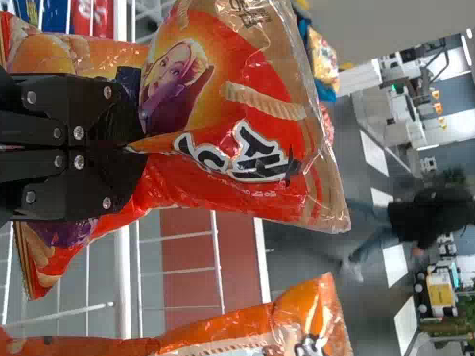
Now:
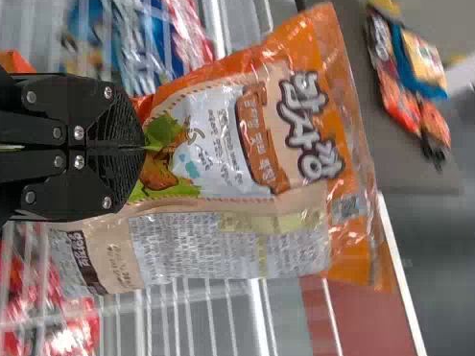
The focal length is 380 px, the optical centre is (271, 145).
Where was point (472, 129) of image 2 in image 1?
[346, 132]
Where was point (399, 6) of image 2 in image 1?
[308, 2]
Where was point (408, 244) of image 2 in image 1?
[273, 232]
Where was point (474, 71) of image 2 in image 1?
[356, 80]
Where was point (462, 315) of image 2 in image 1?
hidden
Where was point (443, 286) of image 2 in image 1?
[298, 273]
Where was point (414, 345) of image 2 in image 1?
hidden
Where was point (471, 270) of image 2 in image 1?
[323, 259]
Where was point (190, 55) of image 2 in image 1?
out of view
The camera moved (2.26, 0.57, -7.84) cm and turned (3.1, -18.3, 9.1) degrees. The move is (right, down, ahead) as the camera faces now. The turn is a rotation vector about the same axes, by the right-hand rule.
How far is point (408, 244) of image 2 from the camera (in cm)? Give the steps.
Match in image 1: (273, 232)
Lens distortion: small
With the camera's turn undone = (273, 232) rotated by (-3.1, 18.3, -9.1) degrees = (416, 248)
Disparity in x = 416 − 408 = 8 px, too small to triangulate
Estimated depth ≈ 250.8 cm
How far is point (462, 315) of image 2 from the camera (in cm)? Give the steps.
Match in image 1: hidden, so can't triangulate
Estimated depth ≈ 260.4 cm
